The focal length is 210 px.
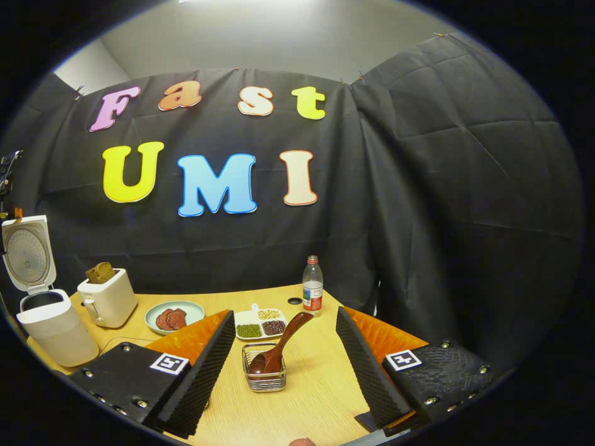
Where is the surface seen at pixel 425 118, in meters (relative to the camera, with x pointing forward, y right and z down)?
(0.620, 0.554, -0.499)

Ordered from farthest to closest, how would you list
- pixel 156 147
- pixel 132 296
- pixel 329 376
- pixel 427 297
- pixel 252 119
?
pixel 252 119, pixel 156 147, pixel 427 297, pixel 132 296, pixel 329 376

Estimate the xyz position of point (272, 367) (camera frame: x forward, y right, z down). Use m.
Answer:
(0.274, -0.038, 0.294)

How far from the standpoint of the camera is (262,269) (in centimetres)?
90.8

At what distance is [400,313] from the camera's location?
2.252 ft

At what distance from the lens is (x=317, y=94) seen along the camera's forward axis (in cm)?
96.3

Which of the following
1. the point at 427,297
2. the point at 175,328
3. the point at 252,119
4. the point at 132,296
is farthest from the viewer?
the point at 252,119

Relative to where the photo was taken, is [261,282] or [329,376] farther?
[261,282]

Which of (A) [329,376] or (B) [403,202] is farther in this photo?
(B) [403,202]

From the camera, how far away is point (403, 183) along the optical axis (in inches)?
30.31

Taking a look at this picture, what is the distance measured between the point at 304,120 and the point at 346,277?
92.3 centimetres

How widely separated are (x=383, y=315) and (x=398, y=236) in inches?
16.35

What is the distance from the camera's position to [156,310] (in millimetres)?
504

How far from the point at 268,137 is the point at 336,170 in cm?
38.5

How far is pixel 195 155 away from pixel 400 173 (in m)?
0.916

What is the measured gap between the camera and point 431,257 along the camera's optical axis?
2.089ft

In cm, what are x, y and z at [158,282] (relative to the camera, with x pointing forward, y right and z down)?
(75.1, -65.0, 31.7)

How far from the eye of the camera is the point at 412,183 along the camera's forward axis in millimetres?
727

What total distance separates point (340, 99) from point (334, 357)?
133.1 cm

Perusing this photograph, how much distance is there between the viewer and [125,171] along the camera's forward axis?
2.152 feet

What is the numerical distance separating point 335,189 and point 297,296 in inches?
23.26

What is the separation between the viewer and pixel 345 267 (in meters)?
0.928

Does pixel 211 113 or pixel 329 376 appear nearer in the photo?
pixel 329 376
